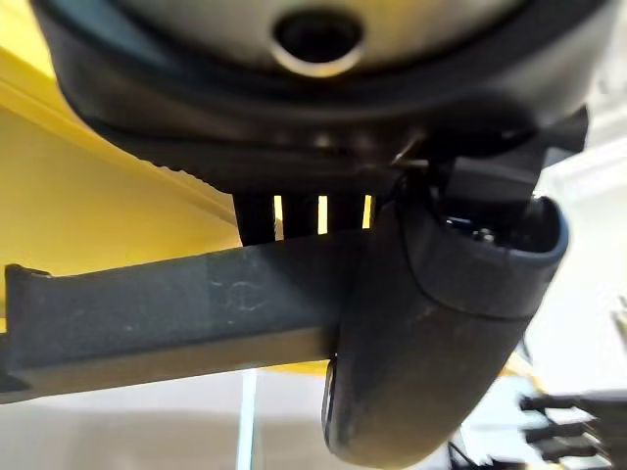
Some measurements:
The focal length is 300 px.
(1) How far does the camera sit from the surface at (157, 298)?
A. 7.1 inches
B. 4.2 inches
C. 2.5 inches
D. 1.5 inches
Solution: B. 4.2 inches
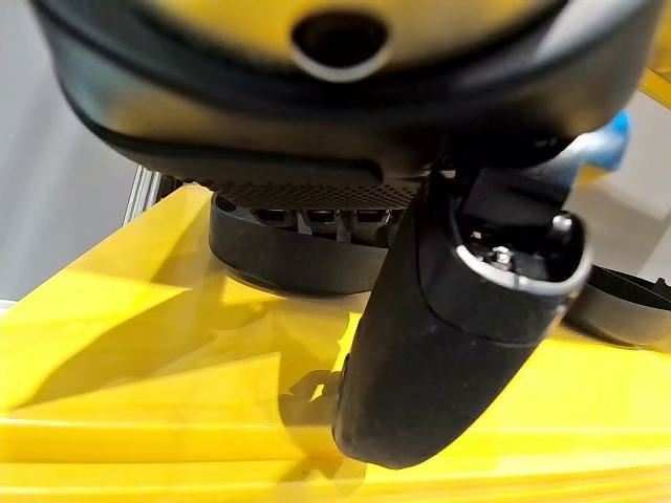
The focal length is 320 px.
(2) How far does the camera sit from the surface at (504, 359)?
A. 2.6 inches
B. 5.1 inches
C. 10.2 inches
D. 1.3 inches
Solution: A. 2.6 inches
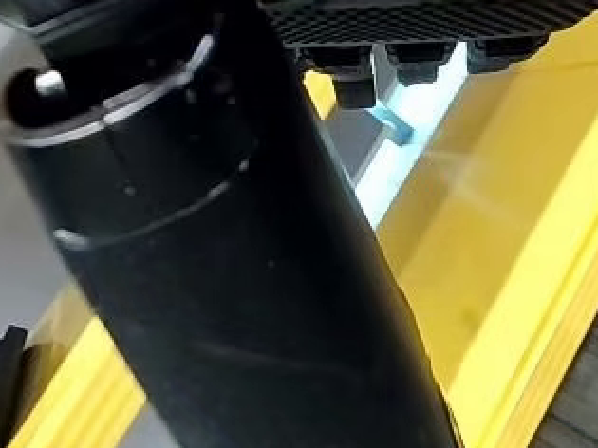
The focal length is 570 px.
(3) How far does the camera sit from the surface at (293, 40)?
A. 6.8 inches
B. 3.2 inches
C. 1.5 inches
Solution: B. 3.2 inches
